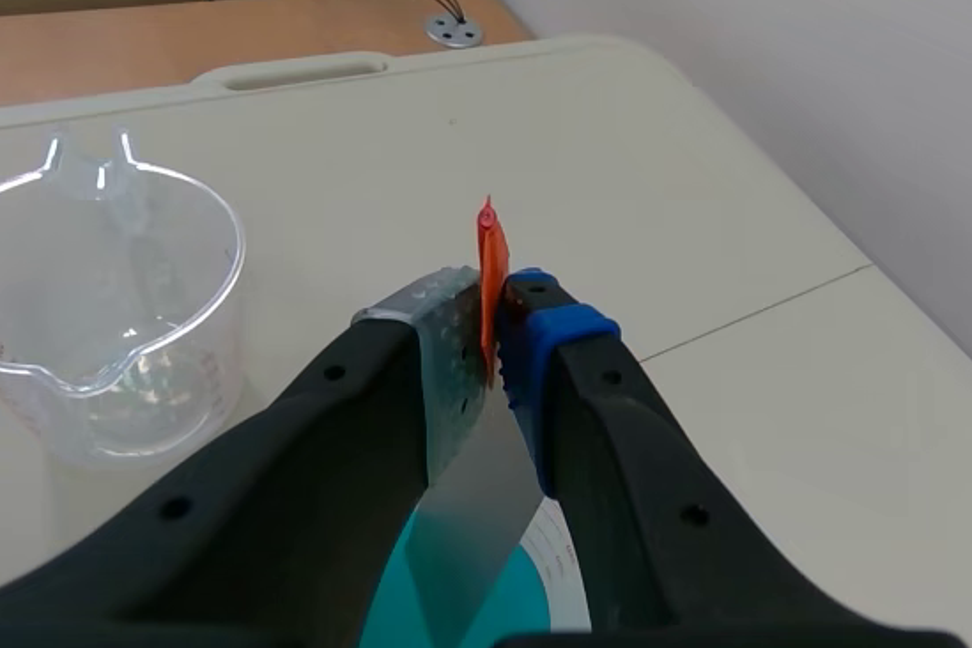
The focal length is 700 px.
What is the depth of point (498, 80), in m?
0.478
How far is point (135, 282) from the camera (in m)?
0.286
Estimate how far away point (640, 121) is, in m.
0.484
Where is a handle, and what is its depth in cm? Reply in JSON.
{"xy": [344, 64], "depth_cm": 46.5}
